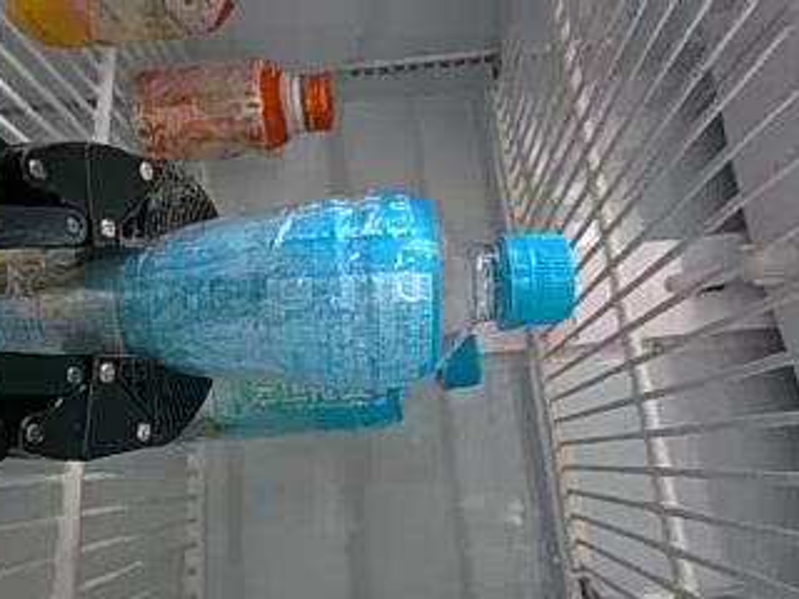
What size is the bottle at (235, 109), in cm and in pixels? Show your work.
Real size ≈ 12.7 cm
Endpoints: (133, 109), (333, 109)
Size in the image = 333 − 133 = 200 px
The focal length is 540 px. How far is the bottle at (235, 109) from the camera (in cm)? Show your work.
Distance from the camera = focal length × real size / size in the image = 540 × 12.7 / 200 = 34.3 cm
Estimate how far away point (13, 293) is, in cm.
15.3
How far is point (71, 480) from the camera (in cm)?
25.6
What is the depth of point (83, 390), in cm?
13.1
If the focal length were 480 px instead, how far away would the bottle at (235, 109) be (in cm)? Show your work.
Distance from the camera = focal length × real size / size in the image = 480 × 12.7 / 200 = 30.5 cm
